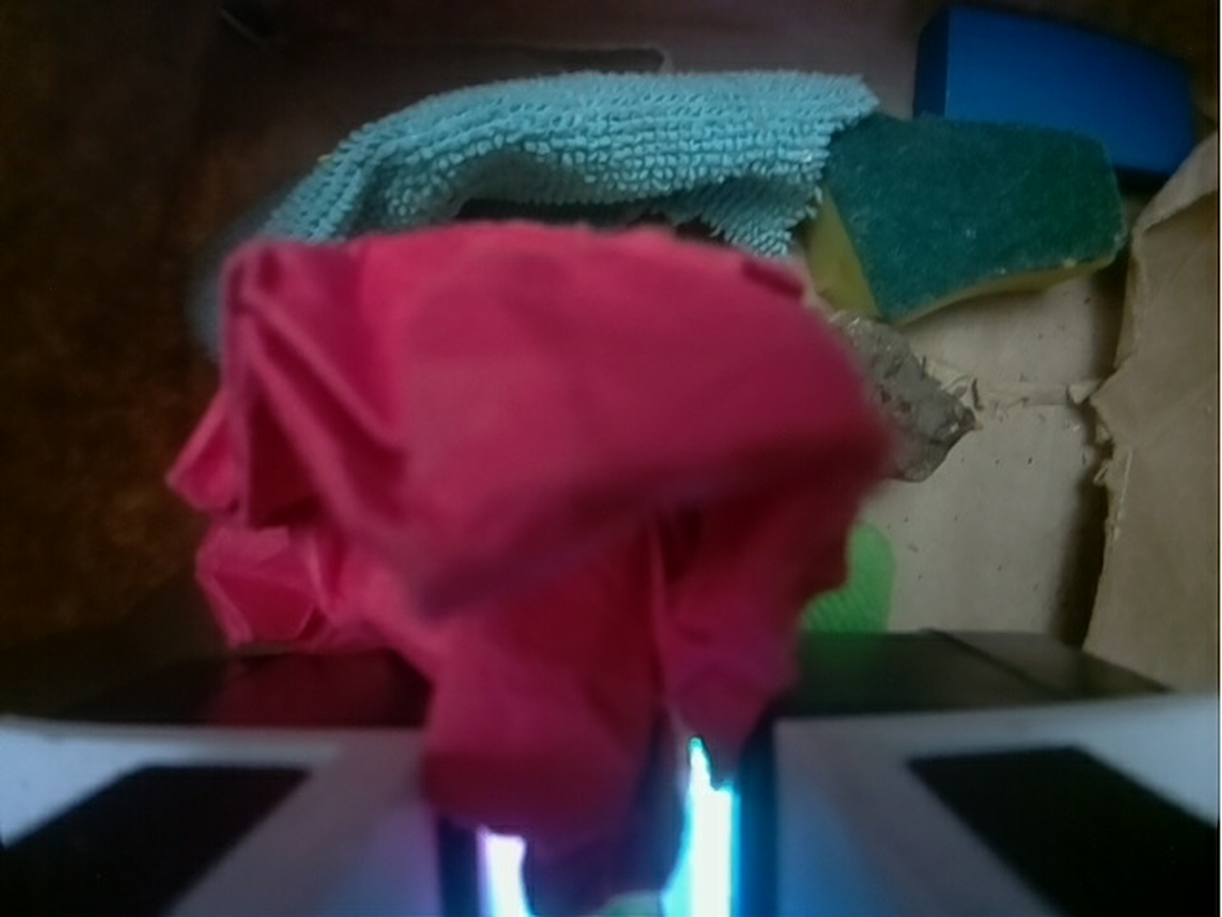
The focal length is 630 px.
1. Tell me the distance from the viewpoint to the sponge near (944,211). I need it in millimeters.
115
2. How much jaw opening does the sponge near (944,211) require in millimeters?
34
